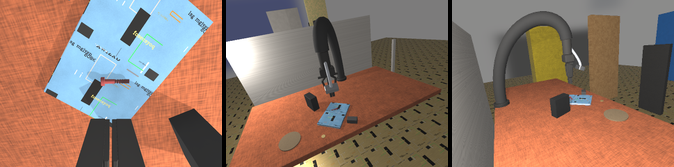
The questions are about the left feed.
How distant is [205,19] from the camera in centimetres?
14.9

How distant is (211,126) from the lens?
0.166 m

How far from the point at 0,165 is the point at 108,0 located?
0.335 metres

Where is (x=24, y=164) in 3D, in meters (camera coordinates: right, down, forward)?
(-0.162, 0.151, 0.252)

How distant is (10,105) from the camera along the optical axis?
20.3cm

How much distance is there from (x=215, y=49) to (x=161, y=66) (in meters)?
0.072

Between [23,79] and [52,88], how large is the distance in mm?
44

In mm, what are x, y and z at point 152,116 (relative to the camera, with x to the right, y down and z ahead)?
(64, 50, 209)

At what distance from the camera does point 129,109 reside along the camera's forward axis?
19.4cm

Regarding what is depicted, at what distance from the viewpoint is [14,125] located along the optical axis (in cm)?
21.8

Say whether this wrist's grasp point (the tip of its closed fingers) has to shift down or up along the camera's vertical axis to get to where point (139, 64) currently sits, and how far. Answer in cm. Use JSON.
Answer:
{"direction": "up", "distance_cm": 5.3}

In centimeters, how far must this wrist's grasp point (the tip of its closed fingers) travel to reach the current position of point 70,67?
11.1

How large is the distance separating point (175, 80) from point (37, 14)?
0.631 ft

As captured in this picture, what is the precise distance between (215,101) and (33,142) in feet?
0.979

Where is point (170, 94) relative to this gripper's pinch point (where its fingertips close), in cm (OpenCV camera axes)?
(8.6, -1.4, 10.8)

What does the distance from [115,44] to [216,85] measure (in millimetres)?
153

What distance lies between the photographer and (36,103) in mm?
202

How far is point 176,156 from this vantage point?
0.241 meters

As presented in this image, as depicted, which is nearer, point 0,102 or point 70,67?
point 70,67

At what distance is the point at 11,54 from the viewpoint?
17.4 cm

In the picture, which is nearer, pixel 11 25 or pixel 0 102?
pixel 11 25

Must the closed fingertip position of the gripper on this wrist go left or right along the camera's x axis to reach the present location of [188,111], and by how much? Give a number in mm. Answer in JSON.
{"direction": "right", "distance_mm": 116}

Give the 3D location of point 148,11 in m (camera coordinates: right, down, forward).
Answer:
(0.041, -0.078, 0.147)

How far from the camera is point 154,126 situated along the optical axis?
217mm
